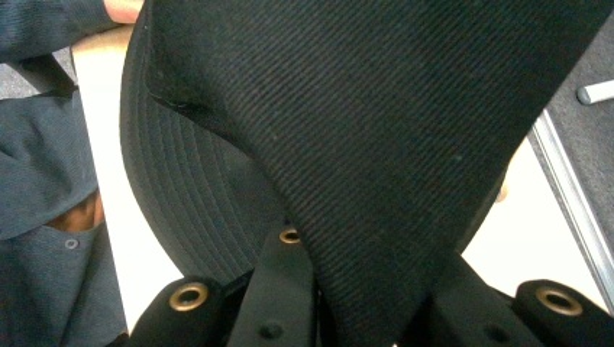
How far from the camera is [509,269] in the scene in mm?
432

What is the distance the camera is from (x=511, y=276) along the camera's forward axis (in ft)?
1.412

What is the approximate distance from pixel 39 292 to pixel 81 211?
105 mm

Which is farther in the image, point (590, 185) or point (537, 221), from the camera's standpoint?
point (590, 185)

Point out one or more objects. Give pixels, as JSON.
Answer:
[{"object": "black fabric", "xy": [377, 180]}, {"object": "stitched brim", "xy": [188, 210]}]

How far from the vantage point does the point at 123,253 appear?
395 millimetres

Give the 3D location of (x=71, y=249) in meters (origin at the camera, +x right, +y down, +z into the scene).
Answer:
(-0.289, 0.093, 0.385)

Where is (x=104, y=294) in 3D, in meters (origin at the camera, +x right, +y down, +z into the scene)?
(-0.269, 0.161, 0.418)

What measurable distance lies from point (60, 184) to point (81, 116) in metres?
0.100

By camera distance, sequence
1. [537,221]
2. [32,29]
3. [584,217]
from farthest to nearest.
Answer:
1. [584,217]
2. [537,221]
3. [32,29]

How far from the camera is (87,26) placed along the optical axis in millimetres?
406

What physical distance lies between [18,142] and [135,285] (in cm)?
24.6

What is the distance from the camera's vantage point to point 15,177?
38.3 cm

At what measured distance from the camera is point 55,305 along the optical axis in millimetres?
390

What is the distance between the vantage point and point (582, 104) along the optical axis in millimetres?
1160

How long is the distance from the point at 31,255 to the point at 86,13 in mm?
306

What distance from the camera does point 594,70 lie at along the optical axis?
1.193 meters

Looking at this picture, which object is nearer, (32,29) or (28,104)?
(32,29)
